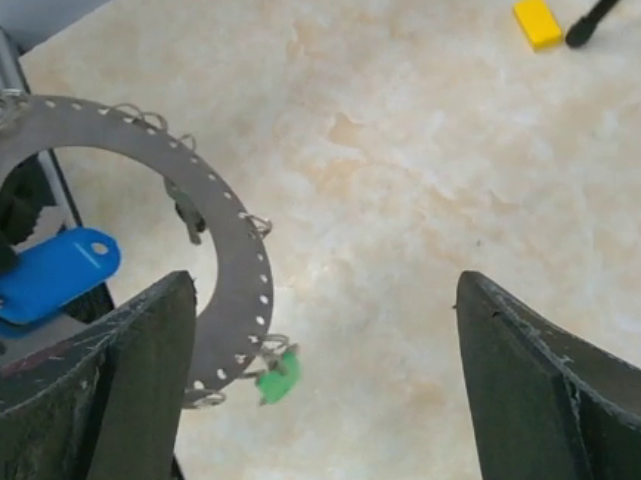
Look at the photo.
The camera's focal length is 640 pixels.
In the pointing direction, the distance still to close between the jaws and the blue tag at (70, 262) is 4 cm.
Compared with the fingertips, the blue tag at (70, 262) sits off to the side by 8 cm to the left.
